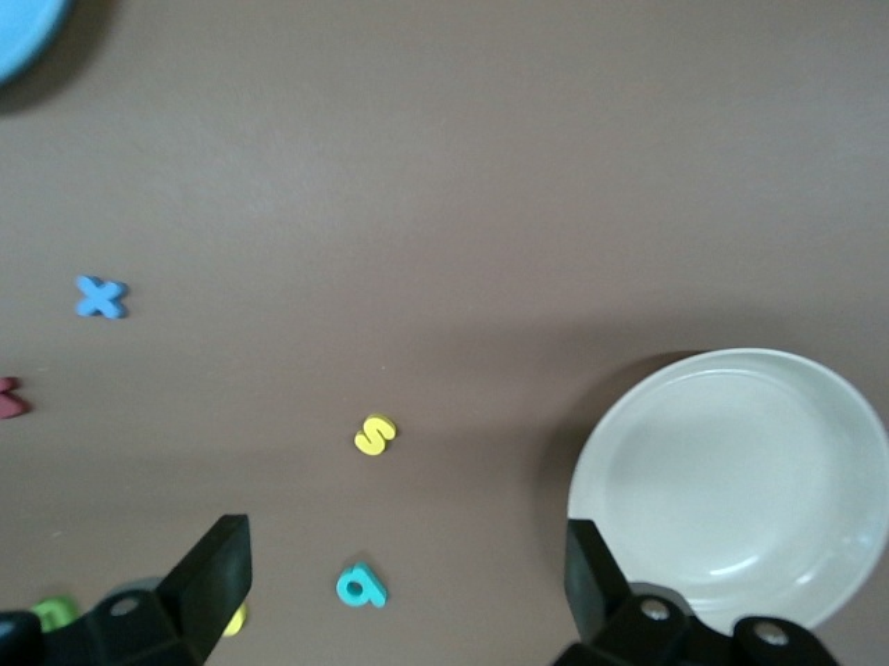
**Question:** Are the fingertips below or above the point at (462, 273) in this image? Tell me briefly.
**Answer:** The fingertips appear below the point at (462, 273) in the image.

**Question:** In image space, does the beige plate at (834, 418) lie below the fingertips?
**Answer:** No.

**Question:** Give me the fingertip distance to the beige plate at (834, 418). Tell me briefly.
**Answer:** Distance is 29.4cm.

